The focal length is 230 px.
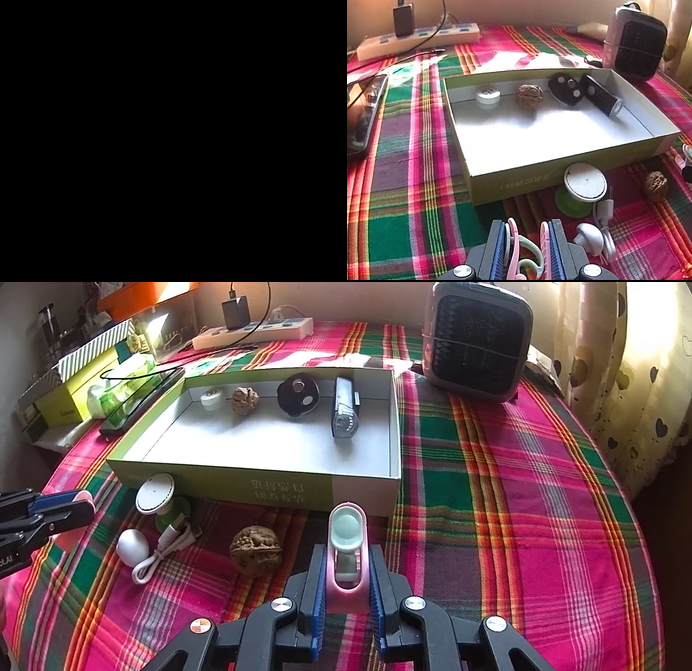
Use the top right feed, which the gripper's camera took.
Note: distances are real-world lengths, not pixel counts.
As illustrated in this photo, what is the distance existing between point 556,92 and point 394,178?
0.207 meters

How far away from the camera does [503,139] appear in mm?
226

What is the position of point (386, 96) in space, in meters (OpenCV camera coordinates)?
(-0.178, -0.063, 0.268)

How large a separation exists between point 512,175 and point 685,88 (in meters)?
1.031

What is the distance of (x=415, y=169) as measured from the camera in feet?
0.623

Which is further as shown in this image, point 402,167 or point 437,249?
point 402,167

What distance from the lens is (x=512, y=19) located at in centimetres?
56.7

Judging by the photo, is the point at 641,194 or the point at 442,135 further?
the point at 442,135

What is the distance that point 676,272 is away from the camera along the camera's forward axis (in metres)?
0.136

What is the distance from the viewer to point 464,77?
25.0cm

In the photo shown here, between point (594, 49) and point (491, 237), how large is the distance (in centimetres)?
51.9

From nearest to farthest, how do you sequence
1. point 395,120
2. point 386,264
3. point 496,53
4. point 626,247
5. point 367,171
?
1. point 386,264
2. point 626,247
3. point 367,171
4. point 395,120
5. point 496,53

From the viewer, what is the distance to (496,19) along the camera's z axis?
55.5 cm

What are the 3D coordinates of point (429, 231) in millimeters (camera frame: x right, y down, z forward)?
(-67, 66, 150)

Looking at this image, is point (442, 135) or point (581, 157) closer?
point (581, 157)

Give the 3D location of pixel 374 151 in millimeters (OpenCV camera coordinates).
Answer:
(-147, 7, 200)

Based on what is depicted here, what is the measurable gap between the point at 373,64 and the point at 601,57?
46.4 cm

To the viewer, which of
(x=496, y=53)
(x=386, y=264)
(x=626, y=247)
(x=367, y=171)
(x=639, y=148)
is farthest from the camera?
(x=496, y=53)

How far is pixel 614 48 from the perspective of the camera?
1.150 ft

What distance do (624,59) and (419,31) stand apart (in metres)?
0.402

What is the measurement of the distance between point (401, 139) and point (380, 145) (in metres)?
0.024

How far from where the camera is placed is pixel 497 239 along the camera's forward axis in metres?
0.094

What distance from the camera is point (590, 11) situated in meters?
0.596
